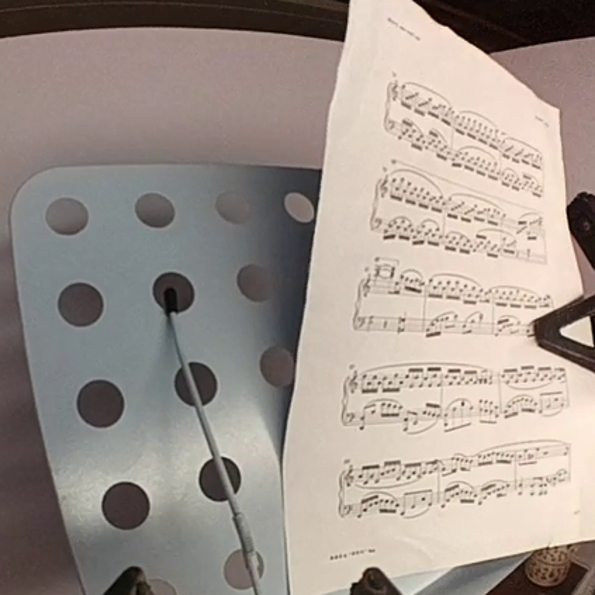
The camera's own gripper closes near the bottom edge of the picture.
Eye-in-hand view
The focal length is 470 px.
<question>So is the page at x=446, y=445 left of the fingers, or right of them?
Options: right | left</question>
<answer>right</answer>
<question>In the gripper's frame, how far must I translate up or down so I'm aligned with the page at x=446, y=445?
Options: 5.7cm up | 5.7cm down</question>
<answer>5.7cm down</answer>
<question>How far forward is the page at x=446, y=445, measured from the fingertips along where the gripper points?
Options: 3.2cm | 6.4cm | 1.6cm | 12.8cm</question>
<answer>12.8cm</answer>
